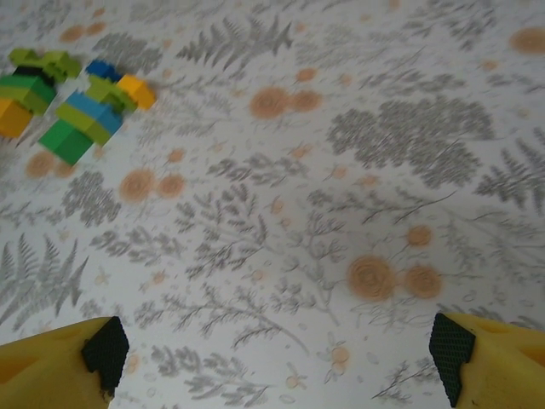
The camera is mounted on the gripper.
(1) Do you think the point at column 461, row 338 or the point at column 232, row 25 is closer to the camera? Reply in plain English.
Solution: Of the point at column 232, row 25 and the point at column 461, row 338, the one nearer the lens is the point at column 461, row 338.
(2) Along the viewing direction, how far away is the point at column 476, row 95? Reply in plain English.
Solution: The camera depth at the point at column 476, row 95 is 33.1 cm.
(3) Does the point at column 423, row 61 sit beyond the 60 cm mark from the camera? Yes or no?
Solution: No
(4) How far off is the point at column 157, row 377 from whoever took this picture? Reply in plain English.
Solution: The point at column 157, row 377 is at a depth of 27.7 cm.
(5) Judge whether the point at column 389, row 233 lies more than 64 cm away from the camera. Yes or no?
Solution: No
